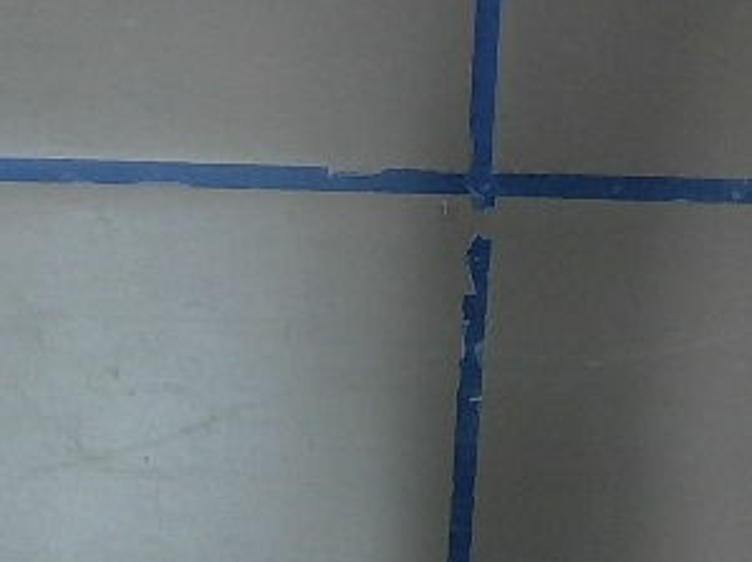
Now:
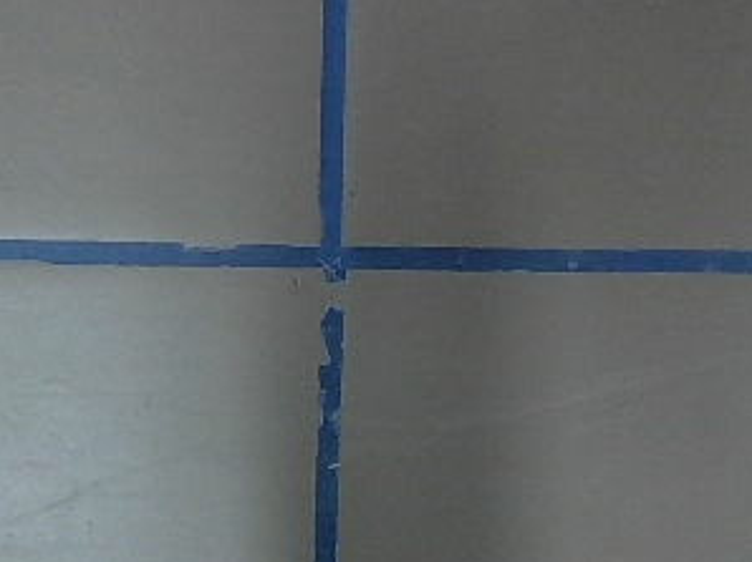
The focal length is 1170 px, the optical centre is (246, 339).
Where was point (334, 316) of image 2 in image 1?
[480, 245]
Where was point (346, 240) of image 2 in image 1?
[497, 166]
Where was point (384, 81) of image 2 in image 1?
[542, 0]
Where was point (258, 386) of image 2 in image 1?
[400, 316]
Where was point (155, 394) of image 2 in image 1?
[294, 321]
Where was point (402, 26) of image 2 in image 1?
out of view
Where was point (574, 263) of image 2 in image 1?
[738, 193]
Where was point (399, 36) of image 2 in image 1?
out of view
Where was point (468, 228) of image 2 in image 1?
[625, 155]
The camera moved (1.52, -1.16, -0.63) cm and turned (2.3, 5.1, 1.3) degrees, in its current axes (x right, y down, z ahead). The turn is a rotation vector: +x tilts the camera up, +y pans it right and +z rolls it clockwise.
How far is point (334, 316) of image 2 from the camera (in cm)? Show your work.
Same point in image 1: (480, 245)
Lens distortion: small
Corrected for the turn = (480, 245) rotated by (-2.3, -5.1, -1.3) degrees = (371, 289)
Disparity in x = 371 - 334 = 37 px
Pixels from centre = 371 - 246 = 125 px
Depth = (focal length * move right - pixels from centre * move ahead) / disparity = (1170 * 1.52 - 125 * (-0.63)) / 37 = (1778.4 - (-78.75)) / 37 = 1857.15 / 37 = 50.2 cm
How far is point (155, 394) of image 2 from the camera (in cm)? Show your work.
Same point in image 1: (294, 321)
Lens distortion: small
Corrected for the turn = (294, 321) rotated by (-2.3, -5.1, -1.3) degrees = (190, 368)
Disparity in x = 190 - 155 = 35 px
Pixels from centre = 190 - 246 = -56 px
Depth = (focal length * move right - pixels from centre * move ahead) / disparity = (1170 * 1.52 - (-56) * (-0.63)) / 35 = (1778.4 - 35.28) / 35 = 1743.12 / 35 = 49.8 cm
